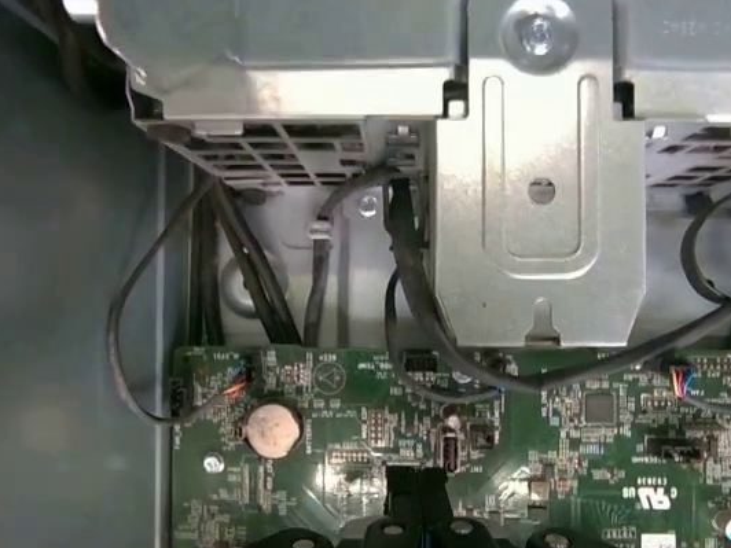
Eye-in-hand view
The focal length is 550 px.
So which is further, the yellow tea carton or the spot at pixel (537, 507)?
I can't see the yellow tea carton here.
Let me know the depth of the drive bracket. (Unit: centimetres)
12.5 centimeters.
